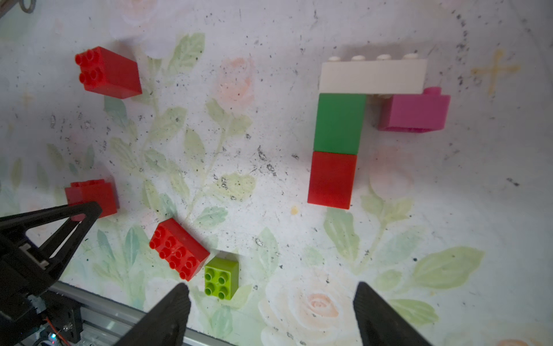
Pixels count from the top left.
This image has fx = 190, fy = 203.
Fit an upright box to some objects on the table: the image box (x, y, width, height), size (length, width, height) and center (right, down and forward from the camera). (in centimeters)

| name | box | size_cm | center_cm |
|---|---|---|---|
| lime green toy brick | [204, 257, 35, 43] | [3.2, 3.1, 2.3] | [-5.9, 10.7, 20.7] |

